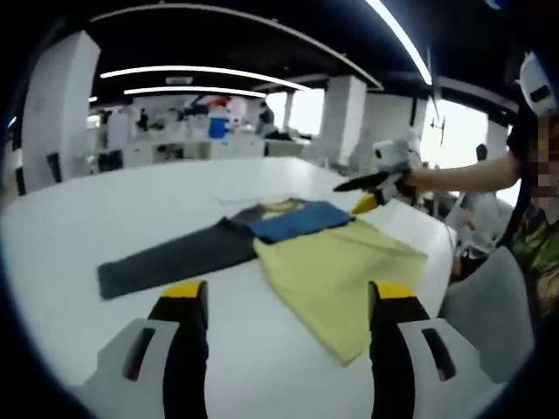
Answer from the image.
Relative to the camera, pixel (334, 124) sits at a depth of 4.25 m.
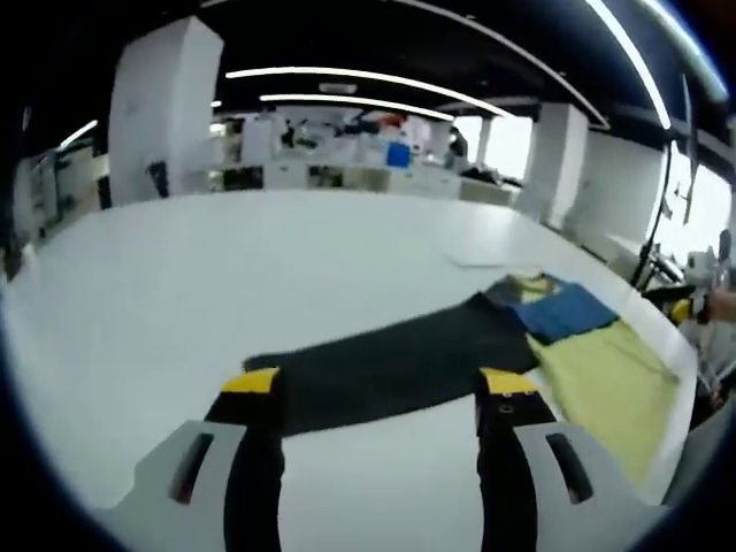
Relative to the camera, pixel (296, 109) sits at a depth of 5.41 m.
